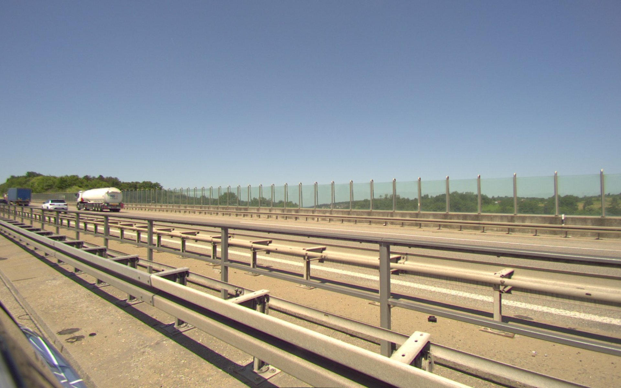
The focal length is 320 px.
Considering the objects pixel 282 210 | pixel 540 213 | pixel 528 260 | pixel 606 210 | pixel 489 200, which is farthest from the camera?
pixel 282 210

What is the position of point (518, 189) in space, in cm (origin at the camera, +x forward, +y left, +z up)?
(1953, -1291, 21)

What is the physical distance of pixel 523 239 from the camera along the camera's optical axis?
681 inches

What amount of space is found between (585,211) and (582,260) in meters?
10.5

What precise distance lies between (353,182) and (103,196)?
36.2 metres

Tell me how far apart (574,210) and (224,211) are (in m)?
31.3

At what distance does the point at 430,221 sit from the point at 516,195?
516 cm

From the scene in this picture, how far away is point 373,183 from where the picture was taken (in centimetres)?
2616

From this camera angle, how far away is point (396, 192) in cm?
2480

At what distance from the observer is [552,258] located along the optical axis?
32.8ft

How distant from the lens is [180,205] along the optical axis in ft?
155

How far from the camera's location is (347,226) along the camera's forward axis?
2542cm

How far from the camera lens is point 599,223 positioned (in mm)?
17029

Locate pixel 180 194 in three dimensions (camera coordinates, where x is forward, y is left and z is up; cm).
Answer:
(4731, 1838, -16)

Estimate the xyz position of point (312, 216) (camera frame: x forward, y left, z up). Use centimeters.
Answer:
(2861, -61, -202)

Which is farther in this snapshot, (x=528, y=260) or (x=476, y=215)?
(x=476, y=215)

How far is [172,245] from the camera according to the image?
35.1 feet

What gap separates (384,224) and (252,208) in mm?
16375

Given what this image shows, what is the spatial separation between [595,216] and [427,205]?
29.9 ft

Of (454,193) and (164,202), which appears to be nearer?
(454,193)

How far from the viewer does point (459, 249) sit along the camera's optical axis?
39.0 ft

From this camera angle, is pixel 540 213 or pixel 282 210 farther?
pixel 282 210

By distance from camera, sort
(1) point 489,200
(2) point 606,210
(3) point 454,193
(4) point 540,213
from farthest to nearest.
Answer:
(3) point 454,193 → (1) point 489,200 → (4) point 540,213 → (2) point 606,210
